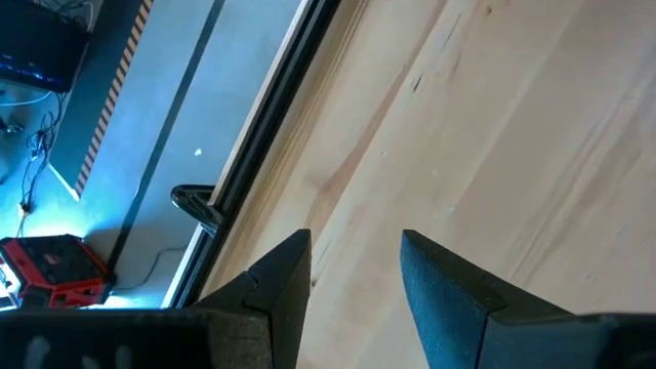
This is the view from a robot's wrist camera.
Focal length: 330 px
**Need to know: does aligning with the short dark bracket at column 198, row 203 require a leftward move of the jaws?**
Yes.

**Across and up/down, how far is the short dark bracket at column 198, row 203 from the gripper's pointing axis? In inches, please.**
5.9 in left, then 3.2 in down.

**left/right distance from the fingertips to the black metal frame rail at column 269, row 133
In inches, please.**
2.9 in left.

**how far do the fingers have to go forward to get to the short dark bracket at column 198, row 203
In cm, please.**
22.6 cm.

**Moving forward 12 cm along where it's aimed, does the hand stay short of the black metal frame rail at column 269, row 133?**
Yes.

